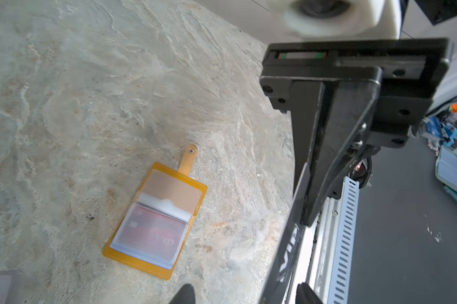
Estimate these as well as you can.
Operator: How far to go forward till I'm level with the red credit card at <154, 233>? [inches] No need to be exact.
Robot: 8 inches.
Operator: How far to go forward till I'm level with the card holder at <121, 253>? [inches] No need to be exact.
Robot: 7 inches.
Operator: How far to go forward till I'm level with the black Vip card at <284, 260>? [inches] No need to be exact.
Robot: 1 inch.
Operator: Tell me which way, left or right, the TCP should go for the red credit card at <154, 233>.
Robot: Left.
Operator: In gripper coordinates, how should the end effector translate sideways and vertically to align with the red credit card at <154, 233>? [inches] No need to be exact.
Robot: You'd move 5 inches left and 6 inches down.
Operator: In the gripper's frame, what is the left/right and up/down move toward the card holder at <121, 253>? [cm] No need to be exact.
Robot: Go 18 centimeters left and 16 centimeters down.
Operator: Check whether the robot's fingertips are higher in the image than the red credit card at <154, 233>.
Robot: Nope.
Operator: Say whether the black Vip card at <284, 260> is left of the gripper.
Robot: Nope.
